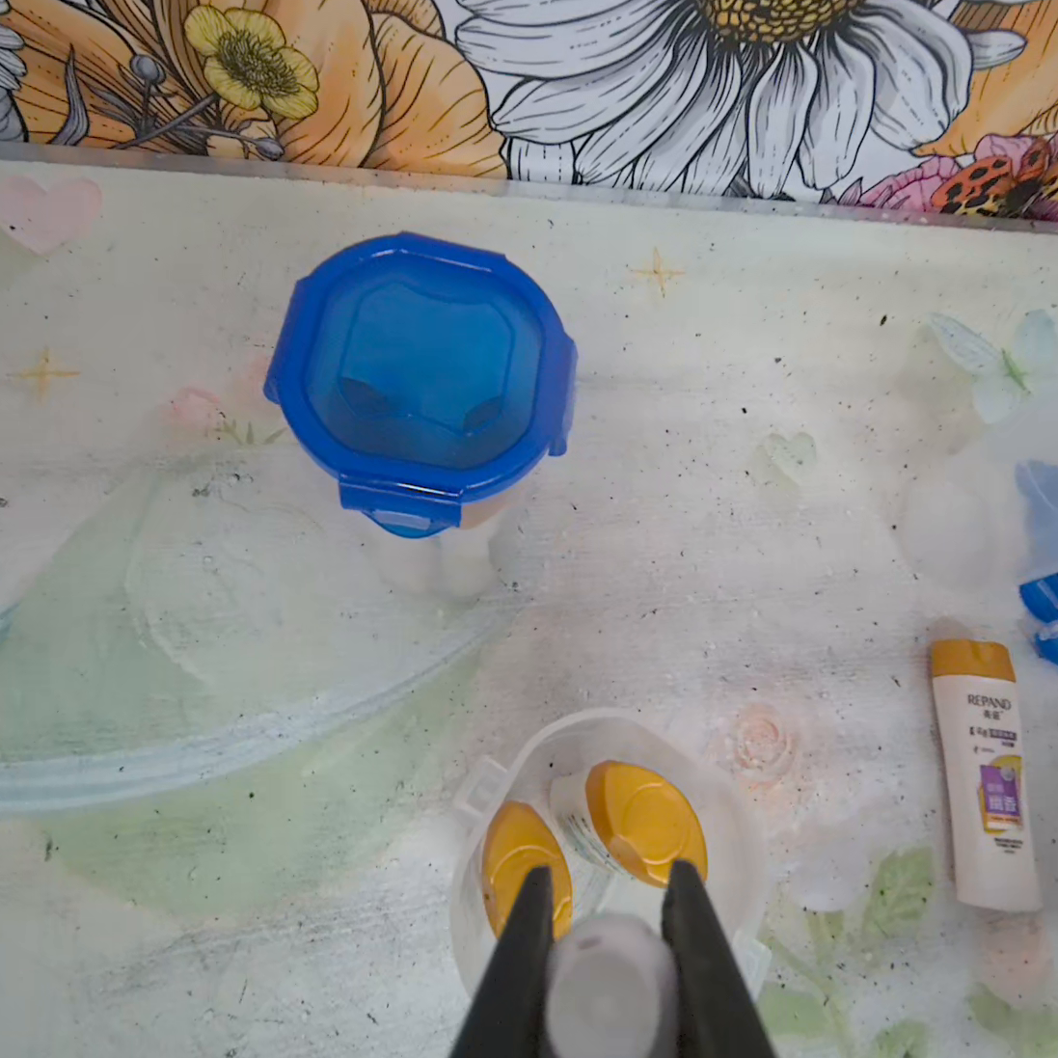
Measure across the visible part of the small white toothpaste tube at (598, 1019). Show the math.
Actual size ≈ 1.4 cm
Opposite edges: (544, 1019), (677, 1019)
Size in pixels = 677 - 544 = 133 px
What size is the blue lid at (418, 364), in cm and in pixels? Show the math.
Actual size ≈ 8.7 cm
Opposite edges: (340, 252), (507, 490)
Size in pixels = √((507 - 340)² + (490 - 252)²) = 291 px
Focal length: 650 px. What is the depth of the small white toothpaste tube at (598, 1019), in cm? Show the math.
Depth = focal length × actual size / size in pixels = 650 × 1.4 / 133 = 6.8 cm
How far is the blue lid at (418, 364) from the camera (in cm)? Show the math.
Depth = focal length × actual size / size in pixels = 650 × 8.7 / 291 = 19.4 cm
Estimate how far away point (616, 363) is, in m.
0.382
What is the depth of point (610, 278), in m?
0.402
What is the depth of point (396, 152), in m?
0.408
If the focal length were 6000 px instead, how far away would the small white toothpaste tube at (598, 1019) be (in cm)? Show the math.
Depth = focal length × actual size / size in pixels = 6000 × 1.4 / 133 = 63.2 cm
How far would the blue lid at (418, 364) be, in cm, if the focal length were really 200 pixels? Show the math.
Depth = focal length × actual size / size in pixels = 200 × 8.7 / 291 = 6.0 cm
